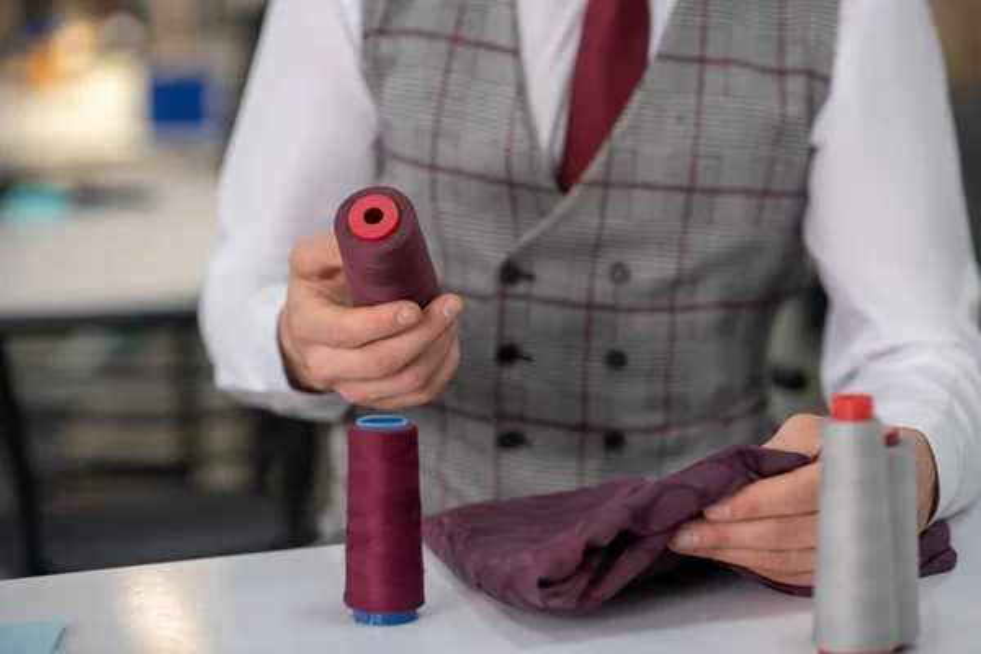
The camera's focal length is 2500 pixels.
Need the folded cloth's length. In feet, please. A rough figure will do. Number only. 1
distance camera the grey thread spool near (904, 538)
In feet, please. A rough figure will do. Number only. 4
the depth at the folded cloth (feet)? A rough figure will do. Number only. 5
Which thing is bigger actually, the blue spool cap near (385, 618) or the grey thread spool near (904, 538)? grey thread spool
